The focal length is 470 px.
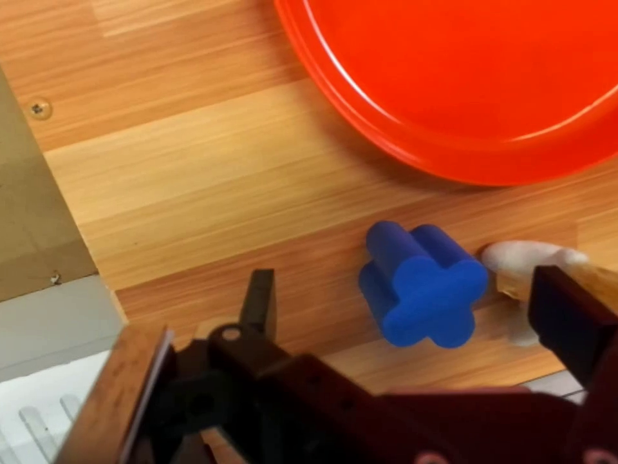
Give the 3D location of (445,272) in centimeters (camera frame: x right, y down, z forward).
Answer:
(4.8, 1.5, 16.6)

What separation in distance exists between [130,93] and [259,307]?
0.315 ft

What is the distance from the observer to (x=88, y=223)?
0.19m

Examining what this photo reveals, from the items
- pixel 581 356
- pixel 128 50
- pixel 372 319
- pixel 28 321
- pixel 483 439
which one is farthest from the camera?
pixel 28 321

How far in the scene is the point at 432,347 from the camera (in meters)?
0.22

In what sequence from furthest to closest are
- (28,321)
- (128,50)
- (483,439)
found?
(28,321) > (128,50) > (483,439)

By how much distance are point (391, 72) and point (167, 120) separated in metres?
0.08

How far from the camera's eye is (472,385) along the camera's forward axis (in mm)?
227

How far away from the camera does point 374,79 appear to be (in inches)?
6.85

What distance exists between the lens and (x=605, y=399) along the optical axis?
0.276 ft

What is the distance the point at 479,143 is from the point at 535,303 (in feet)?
0.22

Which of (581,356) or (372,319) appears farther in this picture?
(372,319)

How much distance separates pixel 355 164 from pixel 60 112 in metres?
0.11

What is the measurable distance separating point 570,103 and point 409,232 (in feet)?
0.27

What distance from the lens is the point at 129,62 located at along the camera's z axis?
0.17 metres

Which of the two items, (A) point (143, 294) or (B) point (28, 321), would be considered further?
(B) point (28, 321)

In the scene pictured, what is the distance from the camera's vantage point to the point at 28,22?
0.16 meters

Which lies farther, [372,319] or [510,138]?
[372,319]

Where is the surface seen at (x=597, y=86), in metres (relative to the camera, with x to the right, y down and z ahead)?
(0.115, -0.058, 0.184)

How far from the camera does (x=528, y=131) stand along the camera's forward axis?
18.6 centimetres

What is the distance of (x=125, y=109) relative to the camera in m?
0.17

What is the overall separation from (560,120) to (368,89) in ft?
0.26

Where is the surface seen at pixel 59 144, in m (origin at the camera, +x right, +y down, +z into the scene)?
(-0.091, -0.032, 0.176)
